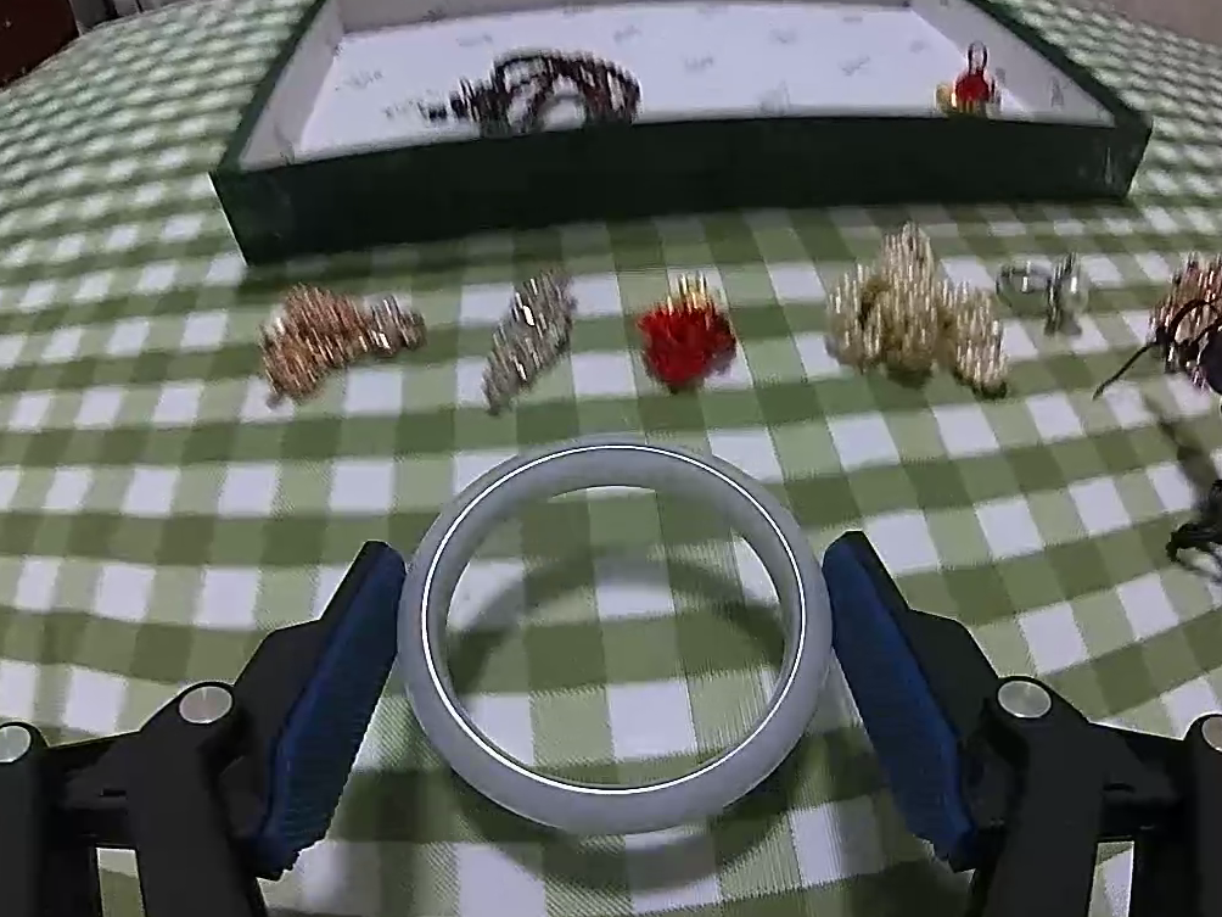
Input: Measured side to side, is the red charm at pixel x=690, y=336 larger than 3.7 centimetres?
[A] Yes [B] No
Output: B
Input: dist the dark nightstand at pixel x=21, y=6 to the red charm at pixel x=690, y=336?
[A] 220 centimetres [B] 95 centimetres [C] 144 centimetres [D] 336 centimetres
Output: A
